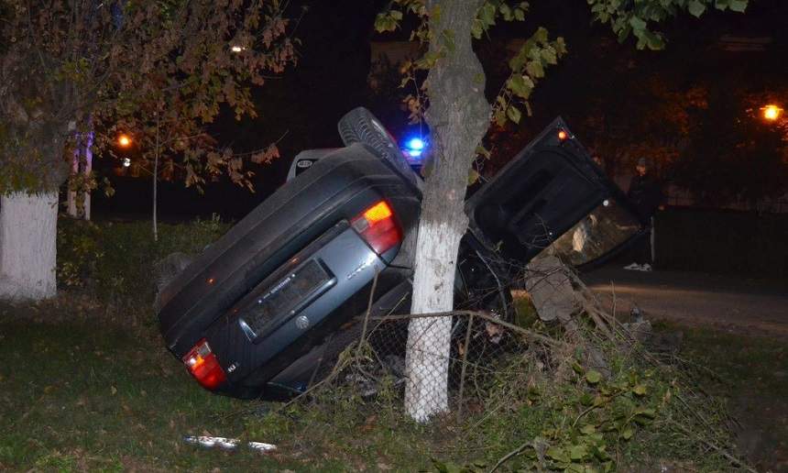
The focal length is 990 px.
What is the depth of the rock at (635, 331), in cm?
727.0
